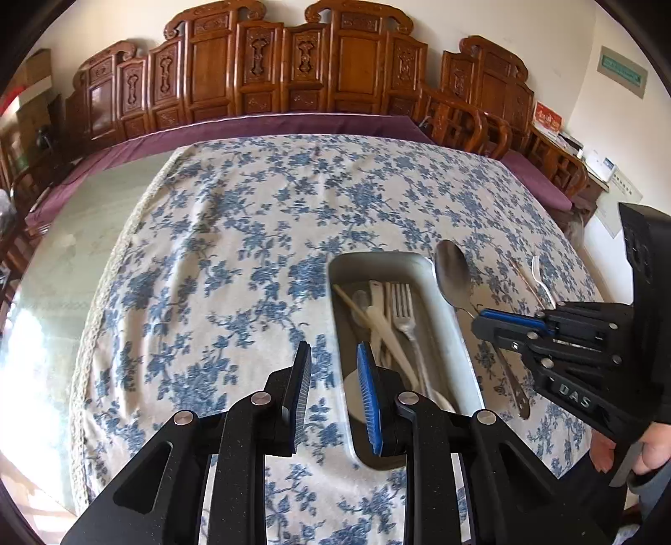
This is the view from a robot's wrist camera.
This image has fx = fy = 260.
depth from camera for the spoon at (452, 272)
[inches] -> roughly 7.2 inches
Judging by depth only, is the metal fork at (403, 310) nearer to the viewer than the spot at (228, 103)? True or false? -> true
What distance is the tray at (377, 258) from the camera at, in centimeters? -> roughly 28.0 centimeters
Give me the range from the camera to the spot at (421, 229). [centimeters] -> roughly 39.0 centimeters
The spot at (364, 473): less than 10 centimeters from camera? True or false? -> false
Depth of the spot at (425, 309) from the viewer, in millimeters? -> roughly 293 millimeters
